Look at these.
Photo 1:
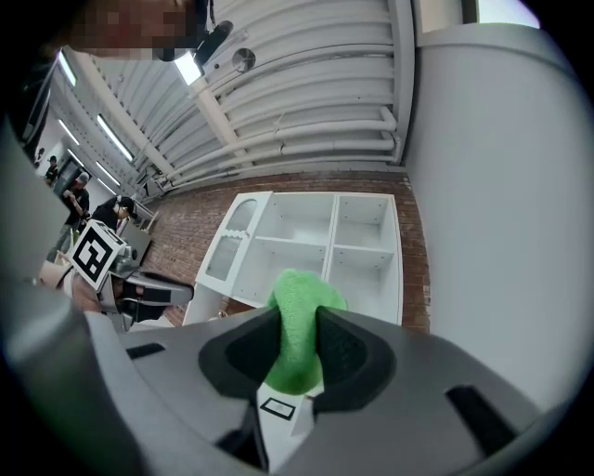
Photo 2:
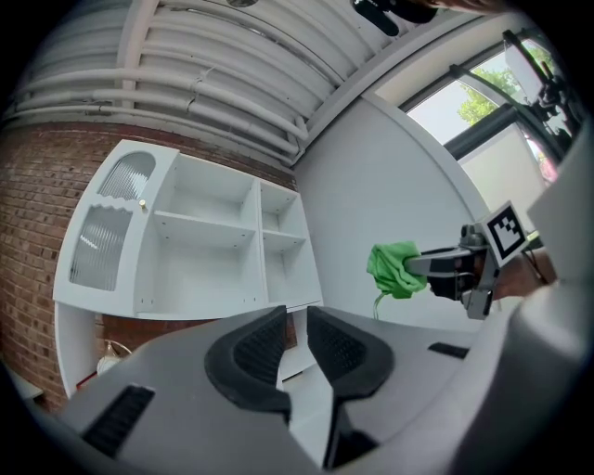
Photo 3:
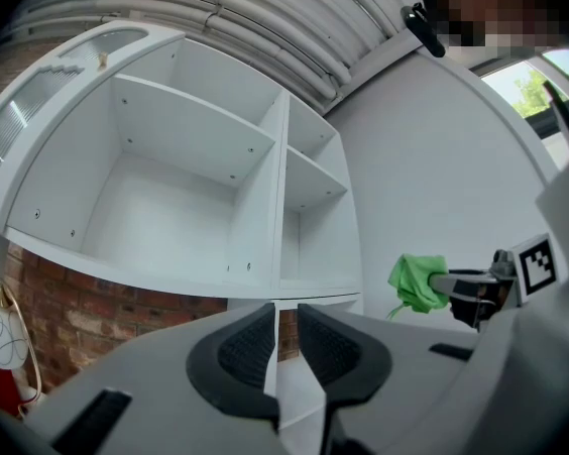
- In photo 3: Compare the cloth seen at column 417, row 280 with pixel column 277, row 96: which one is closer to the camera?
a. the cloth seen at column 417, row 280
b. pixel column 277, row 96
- a. the cloth seen at column 417, row 280
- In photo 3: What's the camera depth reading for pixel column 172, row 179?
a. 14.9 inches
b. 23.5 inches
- a. 14.9 inches
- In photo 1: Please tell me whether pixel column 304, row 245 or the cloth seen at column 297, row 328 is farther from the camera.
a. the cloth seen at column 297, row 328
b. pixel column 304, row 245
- b. pixel column 304, row 245
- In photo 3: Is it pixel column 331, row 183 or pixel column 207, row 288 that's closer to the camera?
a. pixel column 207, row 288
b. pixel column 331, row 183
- a. pixel column 207, row 288
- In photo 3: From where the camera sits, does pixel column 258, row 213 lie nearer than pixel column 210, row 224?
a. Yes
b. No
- a. Yes
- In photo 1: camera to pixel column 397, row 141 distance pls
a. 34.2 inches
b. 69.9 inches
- a. 34.2 inches
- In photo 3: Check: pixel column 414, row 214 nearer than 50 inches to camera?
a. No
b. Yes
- b. Yes
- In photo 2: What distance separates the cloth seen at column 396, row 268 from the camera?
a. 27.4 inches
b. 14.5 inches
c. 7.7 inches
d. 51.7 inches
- c. 7.7 inches
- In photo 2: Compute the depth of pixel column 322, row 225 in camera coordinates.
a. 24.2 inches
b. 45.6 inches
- b. 45.6 inches
